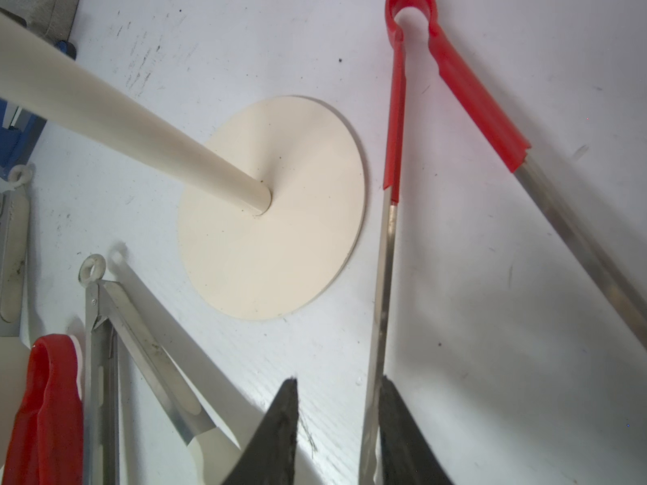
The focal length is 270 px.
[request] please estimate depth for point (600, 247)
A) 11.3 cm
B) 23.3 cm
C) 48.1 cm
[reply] A)
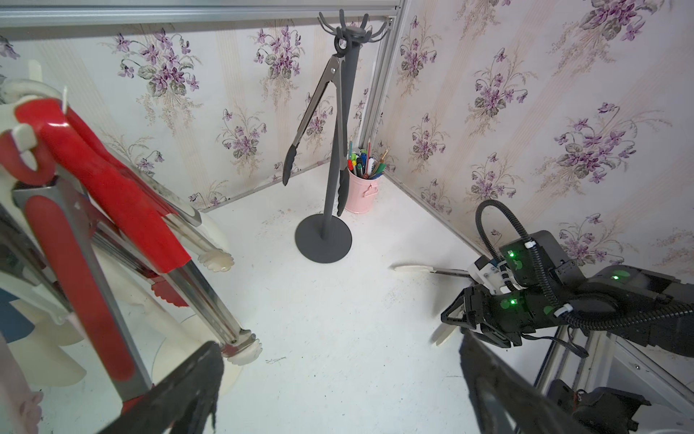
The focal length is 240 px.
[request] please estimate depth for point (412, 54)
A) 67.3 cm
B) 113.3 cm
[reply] A)
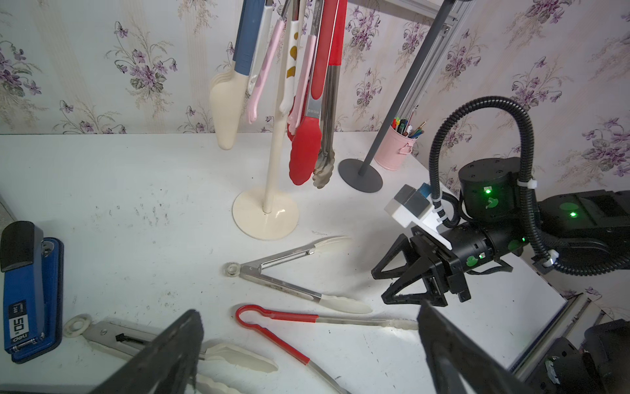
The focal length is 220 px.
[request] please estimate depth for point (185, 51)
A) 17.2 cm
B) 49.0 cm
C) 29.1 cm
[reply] B)
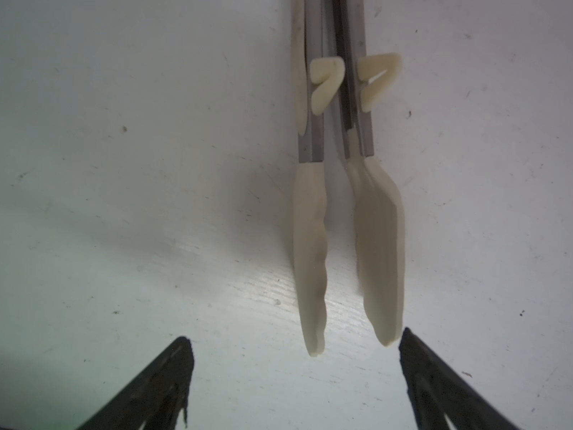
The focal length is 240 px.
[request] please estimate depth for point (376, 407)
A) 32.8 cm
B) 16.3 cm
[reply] B)
